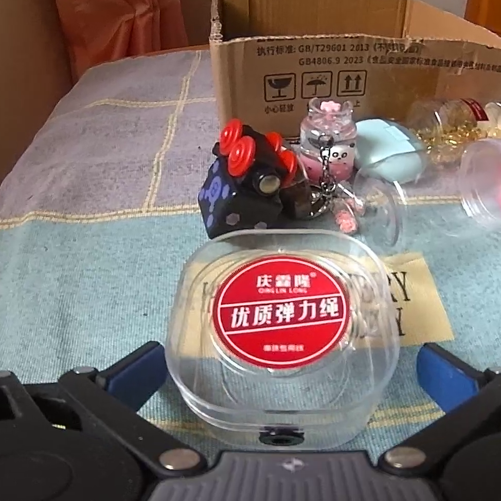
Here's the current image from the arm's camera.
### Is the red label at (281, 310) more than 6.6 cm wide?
no

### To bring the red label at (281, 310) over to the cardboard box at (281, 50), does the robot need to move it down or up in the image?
up

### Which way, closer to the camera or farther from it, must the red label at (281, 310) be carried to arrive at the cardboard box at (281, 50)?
farther

